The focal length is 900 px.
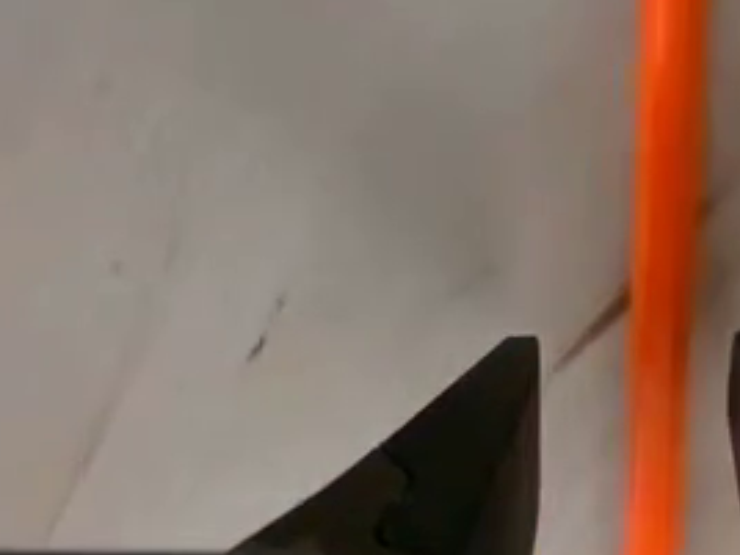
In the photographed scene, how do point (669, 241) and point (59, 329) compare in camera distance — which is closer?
point (669, 241)

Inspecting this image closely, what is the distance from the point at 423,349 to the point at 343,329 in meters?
0.012

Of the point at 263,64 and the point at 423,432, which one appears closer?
the point at 423,432

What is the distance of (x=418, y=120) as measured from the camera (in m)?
0.113

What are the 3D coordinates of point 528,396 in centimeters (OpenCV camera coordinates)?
(1.5, 1.1, 8.4)

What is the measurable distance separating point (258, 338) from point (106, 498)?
4.1 centimetres

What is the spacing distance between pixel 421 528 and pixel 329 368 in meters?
0.070

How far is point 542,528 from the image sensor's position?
0.423 ft

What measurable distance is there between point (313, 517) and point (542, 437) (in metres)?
0.065

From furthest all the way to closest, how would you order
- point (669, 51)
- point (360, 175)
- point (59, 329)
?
point (59, 329) > point (360, 175) > point (669, 51)

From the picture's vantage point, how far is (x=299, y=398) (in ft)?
0.439

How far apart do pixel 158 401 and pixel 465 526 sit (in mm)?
89

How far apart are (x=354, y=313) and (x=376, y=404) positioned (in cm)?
1.4

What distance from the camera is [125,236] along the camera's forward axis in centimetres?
13.3

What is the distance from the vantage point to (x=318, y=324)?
0.128 m

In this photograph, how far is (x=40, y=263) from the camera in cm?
14.0

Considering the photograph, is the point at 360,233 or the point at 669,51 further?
the point at 360,233

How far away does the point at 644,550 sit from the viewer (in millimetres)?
120

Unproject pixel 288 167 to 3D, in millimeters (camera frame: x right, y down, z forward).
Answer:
(-10, -15, 121)

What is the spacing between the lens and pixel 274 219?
0.409 feet

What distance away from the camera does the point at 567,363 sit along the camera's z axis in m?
0.118

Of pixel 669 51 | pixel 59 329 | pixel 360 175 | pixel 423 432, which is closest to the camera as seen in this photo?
pixel 423 432

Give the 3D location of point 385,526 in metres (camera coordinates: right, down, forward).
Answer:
(0.001, 0.017, 0.062)
